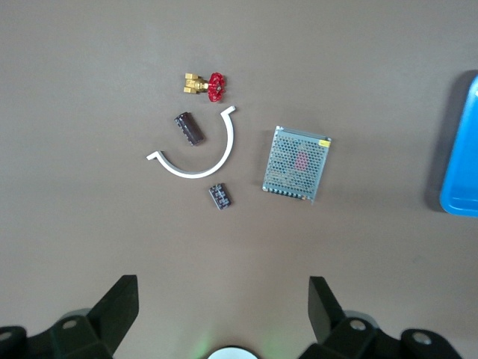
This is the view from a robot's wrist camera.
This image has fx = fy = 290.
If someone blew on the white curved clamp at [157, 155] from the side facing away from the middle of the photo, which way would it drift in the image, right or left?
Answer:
Right.
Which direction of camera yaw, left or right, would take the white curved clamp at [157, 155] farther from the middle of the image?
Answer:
Right.
